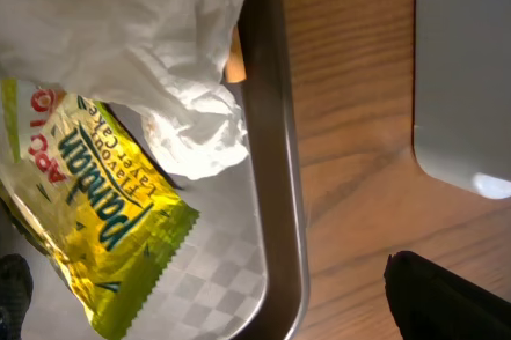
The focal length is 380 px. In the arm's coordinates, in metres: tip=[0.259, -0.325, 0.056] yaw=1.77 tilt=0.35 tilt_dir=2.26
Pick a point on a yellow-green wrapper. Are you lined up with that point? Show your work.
Yellow-green wrapper: at (108, 204)
Spot straight below the gripper: (166, 195)
Error right in the picture ~ -0.021 m
Error up in the picture ~ 0.005 m (measured in the arm's xy plane; from this camera angle, the point appears below the landing spot)
Picture right, in the arm's axes = (cos(yaw), sin(yaw)) = (cos(1.77), sin(1.77)) = (-0.198, 0.980)
Picture up, in the arm's axes = (-sin(yaw), cos(yaw)) = (-0.980, -0.198)
Move = error right * picture right + error up * picture up = -0.021 * (-0.198, 0.980) + 0.005 * (-0.980, -0.198) = (-0.001, -0.022) m
Goal = tip + move = (0.259, -0.325) + (-0.001, -0.022) = (0.258, -0.347) m
Distance to move = sqrt((-0.001)**2 + (-0.022)**2) = 0.022 m
Lined up (within 0.02 m)? 0.022 >= 0.02, so no
